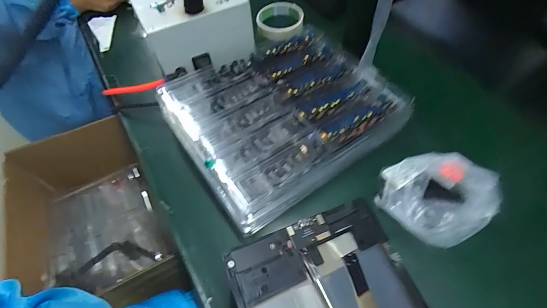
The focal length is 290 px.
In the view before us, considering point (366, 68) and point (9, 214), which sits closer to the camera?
point (366, 68)

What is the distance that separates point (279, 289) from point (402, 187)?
20.1cm

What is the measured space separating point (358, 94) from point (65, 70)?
0.69m

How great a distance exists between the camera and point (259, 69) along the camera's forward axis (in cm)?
42.5

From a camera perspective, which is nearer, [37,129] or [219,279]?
[219,279]

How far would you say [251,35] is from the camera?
47.6 cm

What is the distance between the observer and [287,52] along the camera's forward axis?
0.45 metres

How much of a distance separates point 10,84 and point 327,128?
75.6 cm

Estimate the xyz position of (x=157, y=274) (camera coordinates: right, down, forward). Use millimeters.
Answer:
(-211, 221, 535)

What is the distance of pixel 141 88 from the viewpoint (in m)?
0.46

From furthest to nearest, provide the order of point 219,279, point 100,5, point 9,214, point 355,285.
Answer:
1. point 9,214
2. point 100,5
3. point 219,279
4. point 355,285

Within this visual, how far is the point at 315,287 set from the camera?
0.24 meters

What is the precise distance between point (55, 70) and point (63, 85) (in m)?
0.04

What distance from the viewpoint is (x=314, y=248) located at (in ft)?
0.82

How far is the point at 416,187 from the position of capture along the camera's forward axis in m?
0.33

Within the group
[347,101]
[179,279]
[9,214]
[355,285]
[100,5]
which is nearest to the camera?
[355,285]

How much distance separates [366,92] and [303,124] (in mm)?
110

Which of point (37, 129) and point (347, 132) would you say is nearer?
point (347, 132)

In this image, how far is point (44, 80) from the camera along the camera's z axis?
2.264 ft

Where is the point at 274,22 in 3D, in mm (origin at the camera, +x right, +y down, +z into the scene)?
(2, -263, 587)

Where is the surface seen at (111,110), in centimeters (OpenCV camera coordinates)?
(-41.8, -11.3, 75.5)

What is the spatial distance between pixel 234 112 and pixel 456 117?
1.431 feet

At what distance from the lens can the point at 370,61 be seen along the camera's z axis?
1.425 ft
